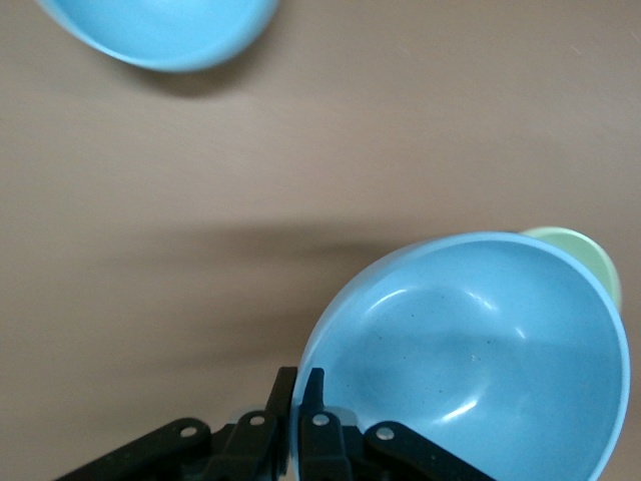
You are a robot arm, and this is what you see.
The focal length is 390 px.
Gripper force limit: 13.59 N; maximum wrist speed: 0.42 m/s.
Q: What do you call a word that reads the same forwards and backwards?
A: A palindrome
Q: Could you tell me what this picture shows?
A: A black gripper holds the rim of a blue bowl above a plain beige-brown surface, with a pale green rounded object peeking out behind it and part of another blue bowl at the top edge.
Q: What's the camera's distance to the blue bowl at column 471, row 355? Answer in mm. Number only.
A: 188
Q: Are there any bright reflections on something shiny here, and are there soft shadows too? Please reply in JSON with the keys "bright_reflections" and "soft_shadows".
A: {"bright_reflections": true, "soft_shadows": true}
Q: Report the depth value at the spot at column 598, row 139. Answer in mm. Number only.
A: 337
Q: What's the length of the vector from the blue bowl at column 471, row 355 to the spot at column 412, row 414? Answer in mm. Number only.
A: 42
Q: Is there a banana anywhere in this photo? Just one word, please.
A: No
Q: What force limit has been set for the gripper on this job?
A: The gripper force limit is 13.59 N.
